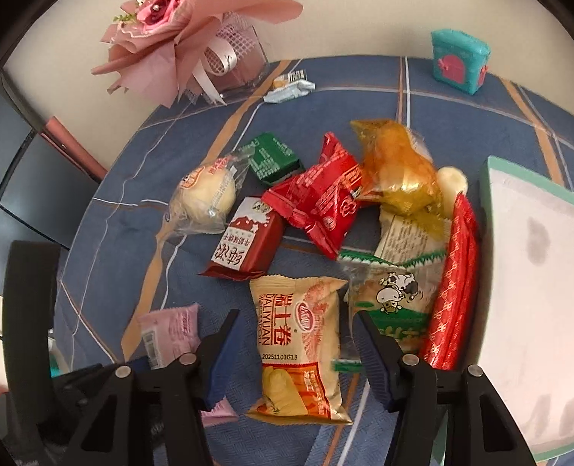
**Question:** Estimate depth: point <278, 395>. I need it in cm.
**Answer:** 10.3

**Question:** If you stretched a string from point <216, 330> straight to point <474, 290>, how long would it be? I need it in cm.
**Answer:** 19.9

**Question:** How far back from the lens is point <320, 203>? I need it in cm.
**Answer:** 15.5

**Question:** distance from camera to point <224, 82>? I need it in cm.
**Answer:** 34.9

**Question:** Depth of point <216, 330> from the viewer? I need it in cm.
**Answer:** 17.5

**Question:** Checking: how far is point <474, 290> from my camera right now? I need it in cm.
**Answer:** 11.4

